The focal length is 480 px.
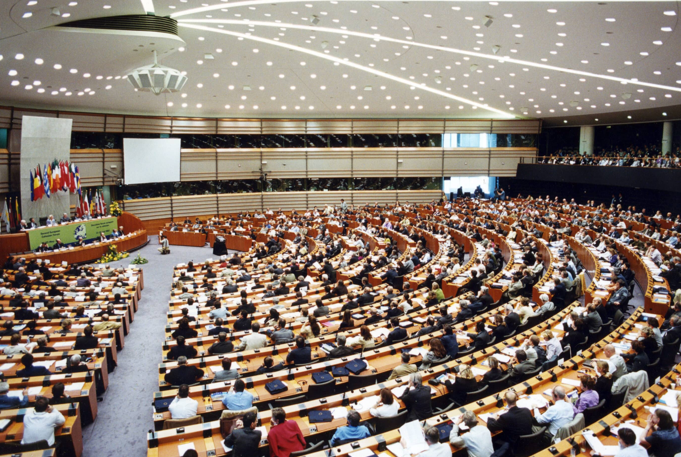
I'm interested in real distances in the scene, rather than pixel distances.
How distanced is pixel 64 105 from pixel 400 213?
18530mm

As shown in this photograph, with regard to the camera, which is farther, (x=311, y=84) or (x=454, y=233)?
(x=311, y=84)

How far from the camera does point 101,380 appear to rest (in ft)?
28.1

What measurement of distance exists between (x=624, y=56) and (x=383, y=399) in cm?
1331

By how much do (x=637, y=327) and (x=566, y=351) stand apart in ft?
5.70

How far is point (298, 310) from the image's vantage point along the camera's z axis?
1128 cm

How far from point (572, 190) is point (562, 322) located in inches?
1012

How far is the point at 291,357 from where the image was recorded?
25.8ft

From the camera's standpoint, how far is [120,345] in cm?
1082

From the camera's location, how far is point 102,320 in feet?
35.4

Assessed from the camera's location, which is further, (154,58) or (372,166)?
(372,166)

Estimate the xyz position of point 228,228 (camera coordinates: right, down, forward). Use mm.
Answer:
(-5927, 21, 25768)

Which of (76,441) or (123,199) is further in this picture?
(123,199)

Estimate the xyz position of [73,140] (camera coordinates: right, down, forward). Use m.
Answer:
(-14.45, -4.75, 26.51)

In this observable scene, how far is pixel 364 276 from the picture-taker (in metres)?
14.1

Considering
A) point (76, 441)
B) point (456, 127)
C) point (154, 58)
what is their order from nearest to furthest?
point (76, 441), point (154, 58), point (456, 127)

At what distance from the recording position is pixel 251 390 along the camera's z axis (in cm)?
690

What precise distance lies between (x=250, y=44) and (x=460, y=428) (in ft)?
58.6

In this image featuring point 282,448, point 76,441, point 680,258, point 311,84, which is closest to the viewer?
point 282,448

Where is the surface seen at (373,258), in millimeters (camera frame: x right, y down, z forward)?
(1125, 1020, 16239)

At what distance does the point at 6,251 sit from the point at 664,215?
29710mm

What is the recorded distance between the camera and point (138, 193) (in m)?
29.5

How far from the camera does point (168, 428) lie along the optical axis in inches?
241
